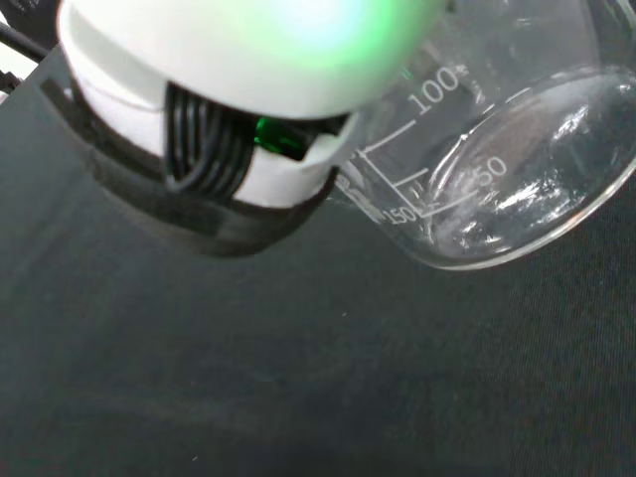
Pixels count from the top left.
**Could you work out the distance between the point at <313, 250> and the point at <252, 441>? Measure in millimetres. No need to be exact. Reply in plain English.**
The real-world distance between the point at <313, 250> and the point at <252, 441> is approximately 82 mm.

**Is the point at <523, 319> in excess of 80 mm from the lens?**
yes

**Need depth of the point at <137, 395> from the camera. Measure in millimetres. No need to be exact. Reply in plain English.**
From the lens, the point at <137, 395> is about 246 mm away.

